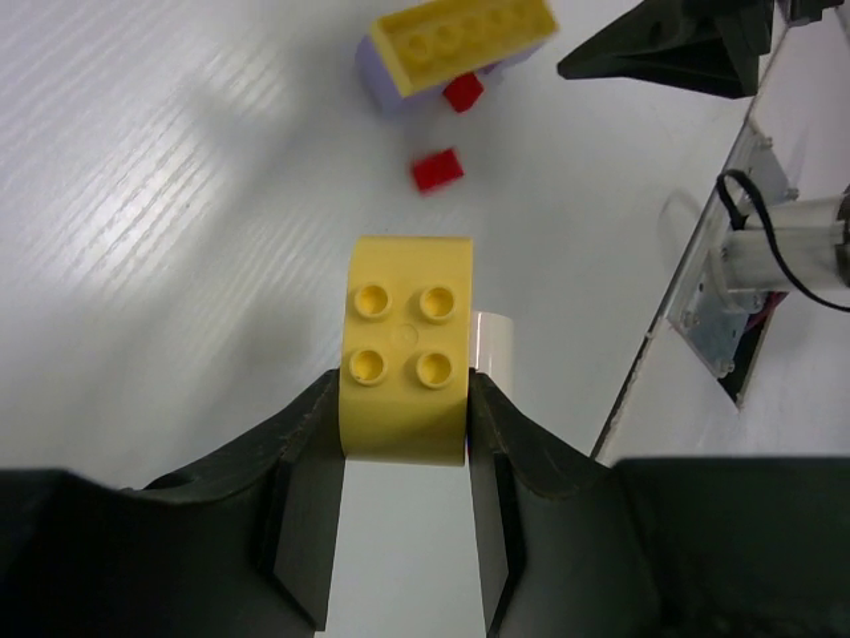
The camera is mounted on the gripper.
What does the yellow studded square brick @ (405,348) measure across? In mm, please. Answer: 31 millimeters
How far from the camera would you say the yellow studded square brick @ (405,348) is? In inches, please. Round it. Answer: 5 inches
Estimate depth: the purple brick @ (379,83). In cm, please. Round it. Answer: 24 centimeters
